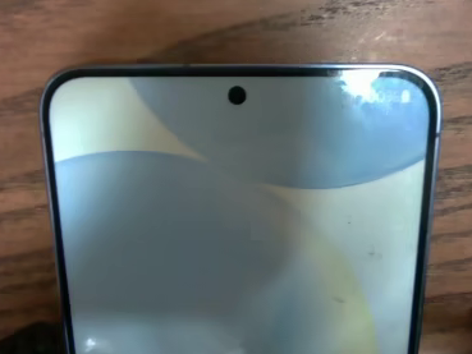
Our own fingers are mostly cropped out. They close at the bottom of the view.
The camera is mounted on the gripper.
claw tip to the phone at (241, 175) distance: 1.6 in
